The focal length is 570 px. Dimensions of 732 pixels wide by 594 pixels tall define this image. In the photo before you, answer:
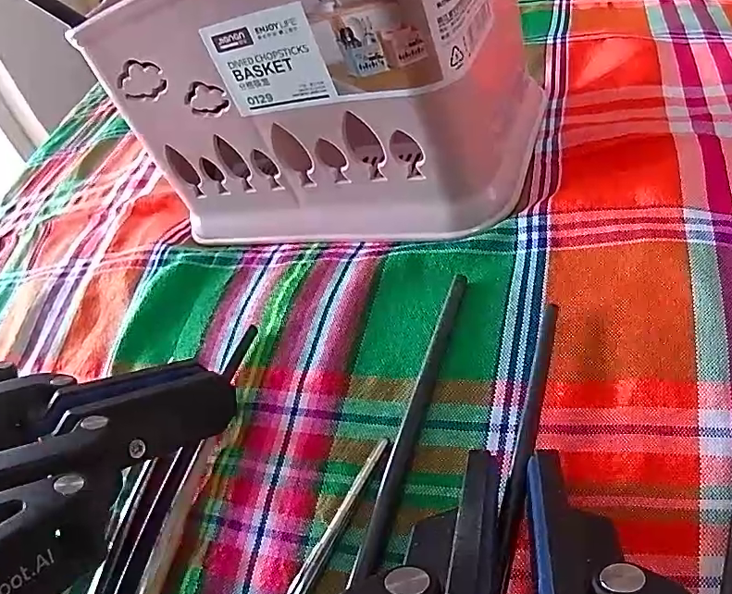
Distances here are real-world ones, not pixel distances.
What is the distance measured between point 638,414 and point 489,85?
10.9 cm

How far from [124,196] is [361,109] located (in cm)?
19.6

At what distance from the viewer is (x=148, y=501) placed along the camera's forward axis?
16.4 centimetres

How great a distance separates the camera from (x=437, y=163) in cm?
17.1

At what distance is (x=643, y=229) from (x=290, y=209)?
0.412ft

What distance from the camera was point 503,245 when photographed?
173mm

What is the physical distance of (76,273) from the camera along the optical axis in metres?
0.273

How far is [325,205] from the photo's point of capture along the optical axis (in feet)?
0.672

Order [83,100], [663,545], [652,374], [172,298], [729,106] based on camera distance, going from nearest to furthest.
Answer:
[663,545]
[652,374]
[729,106]
[172,298]
[83,100]

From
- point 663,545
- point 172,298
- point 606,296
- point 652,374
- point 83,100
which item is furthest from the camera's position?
point 83,100

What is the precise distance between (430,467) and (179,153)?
0.498 feet

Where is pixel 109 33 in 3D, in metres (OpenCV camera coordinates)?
(-0.094, -0.089, 0.169)

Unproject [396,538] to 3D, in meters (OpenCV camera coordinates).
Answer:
(0.005, 0.057, 0.128)

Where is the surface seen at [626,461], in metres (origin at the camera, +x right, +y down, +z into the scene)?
(0.058, 0.038, 0.116)

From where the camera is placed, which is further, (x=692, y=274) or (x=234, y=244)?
(x=234, y=244)

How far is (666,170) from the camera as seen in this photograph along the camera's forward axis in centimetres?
16.6

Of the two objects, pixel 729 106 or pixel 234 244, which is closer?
pixel 729 106

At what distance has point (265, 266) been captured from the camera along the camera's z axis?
0.215 meters

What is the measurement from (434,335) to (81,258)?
21.4cm

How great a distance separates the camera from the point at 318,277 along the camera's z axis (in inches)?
7.70

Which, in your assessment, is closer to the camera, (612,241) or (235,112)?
(612,241)

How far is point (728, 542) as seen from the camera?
94 millimetres

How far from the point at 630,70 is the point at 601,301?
12.8 cm
